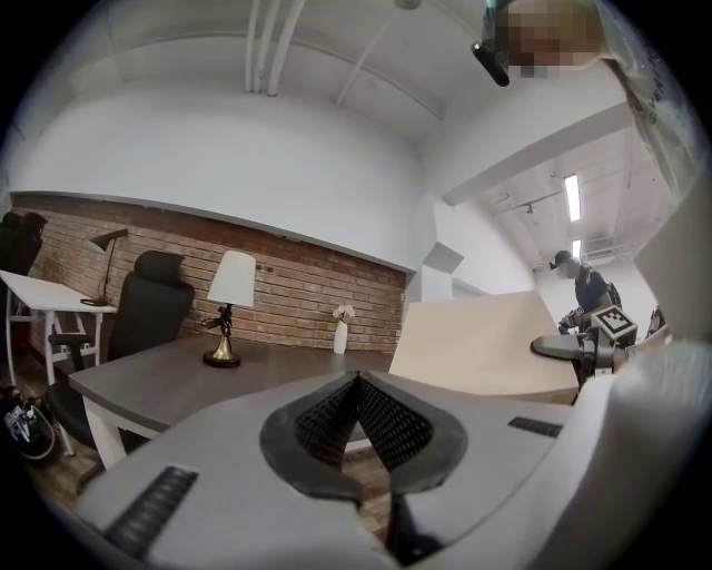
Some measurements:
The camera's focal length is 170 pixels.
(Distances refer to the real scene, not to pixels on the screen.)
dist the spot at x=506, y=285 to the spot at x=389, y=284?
2.51 metres
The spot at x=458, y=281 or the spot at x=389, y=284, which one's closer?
The spot at x=389, y=284 is nearer.
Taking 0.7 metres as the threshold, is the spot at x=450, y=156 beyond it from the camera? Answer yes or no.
yes
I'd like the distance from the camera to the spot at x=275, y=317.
Approximately 0.97 metres.
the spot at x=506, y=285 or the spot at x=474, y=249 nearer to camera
That would be the spot at x=474, y=249.
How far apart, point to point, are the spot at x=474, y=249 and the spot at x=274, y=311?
They're about 2.32 metres apart.
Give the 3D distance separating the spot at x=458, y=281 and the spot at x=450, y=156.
Somewhere around 1.29 metres.
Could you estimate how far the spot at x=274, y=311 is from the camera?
0.97 metres or so.
